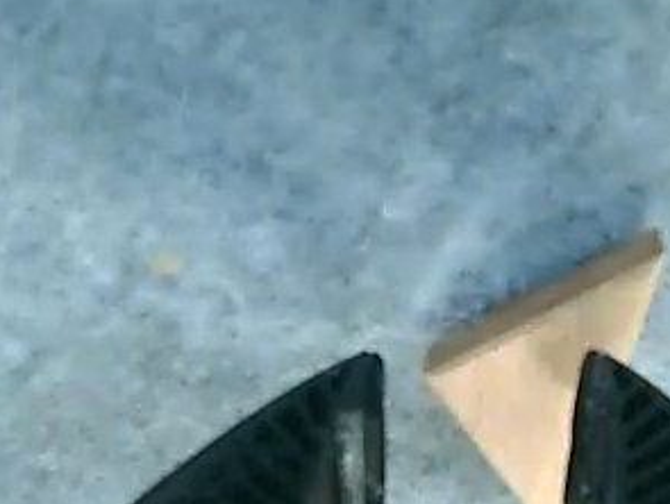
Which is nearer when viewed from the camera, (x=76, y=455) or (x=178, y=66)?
(x=178, y=66)

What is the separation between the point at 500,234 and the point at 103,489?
72 mm

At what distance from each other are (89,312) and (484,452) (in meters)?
0.056

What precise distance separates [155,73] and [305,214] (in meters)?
0.025

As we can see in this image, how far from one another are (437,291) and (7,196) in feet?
0.183

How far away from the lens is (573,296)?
0.410ft

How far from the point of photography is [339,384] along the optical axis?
4.59 inches

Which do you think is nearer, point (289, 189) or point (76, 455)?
point (289, 189)

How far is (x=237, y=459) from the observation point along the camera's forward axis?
0.107 metres

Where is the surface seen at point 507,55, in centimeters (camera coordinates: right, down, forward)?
(2.0, -2.3, 11.8)

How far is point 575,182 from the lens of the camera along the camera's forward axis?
124 millimetres

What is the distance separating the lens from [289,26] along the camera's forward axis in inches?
4.73

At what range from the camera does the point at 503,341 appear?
0.128 metres

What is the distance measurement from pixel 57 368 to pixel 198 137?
0.042m

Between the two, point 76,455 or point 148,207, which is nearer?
point 148,207

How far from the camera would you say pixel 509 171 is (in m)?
0.124

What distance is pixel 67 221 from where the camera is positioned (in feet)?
0.448

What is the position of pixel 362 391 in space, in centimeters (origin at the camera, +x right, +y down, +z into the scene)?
(0.3, 1.5, 11.5)

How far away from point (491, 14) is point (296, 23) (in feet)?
0.075

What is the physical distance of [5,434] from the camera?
0.155 m

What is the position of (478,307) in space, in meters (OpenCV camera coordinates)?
(0.019, 0.007, 0.134)
